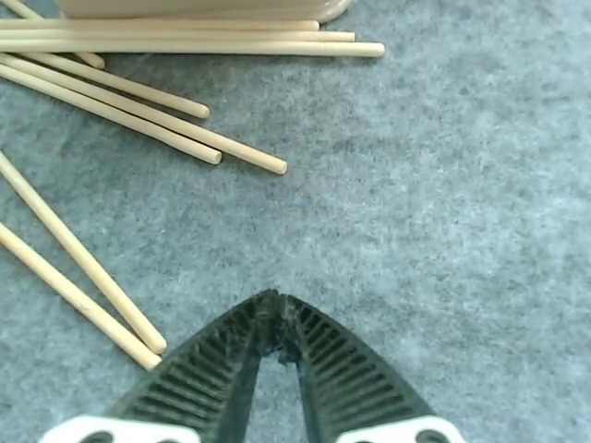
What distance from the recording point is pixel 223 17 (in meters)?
0.187

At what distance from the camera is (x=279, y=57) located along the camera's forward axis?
0.185 meters

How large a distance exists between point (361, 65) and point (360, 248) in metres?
0.081

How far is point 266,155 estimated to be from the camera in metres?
0.167

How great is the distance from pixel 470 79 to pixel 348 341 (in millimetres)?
124

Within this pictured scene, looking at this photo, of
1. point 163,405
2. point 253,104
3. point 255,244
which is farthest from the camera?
point 253,104

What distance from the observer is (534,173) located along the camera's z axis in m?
0.155

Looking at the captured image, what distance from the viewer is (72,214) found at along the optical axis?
0.173 metres

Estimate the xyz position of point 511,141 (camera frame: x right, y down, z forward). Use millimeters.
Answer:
(78, -31, 160)

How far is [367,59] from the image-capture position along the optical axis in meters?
0.179

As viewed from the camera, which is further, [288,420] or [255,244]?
[255,244]

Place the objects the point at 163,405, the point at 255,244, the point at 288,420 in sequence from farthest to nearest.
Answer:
1. the point at 255,244
2. the point at 288,420
3. the point at 163,405

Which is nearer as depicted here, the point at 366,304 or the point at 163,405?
the point at 163,405

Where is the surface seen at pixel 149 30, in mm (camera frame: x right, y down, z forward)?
(-70, -86, 188)

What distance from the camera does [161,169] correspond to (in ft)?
0.575

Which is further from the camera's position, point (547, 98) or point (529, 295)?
point (547, 98)

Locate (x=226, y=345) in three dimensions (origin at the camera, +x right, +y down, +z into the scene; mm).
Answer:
(-19, 30, 101)

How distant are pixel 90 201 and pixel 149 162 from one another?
29 millimetres

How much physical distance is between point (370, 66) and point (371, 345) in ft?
0.374

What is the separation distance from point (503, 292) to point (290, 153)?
0.094 metres

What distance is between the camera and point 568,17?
17.3 cm

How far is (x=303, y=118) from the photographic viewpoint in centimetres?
17.4

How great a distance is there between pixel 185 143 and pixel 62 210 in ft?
0.193
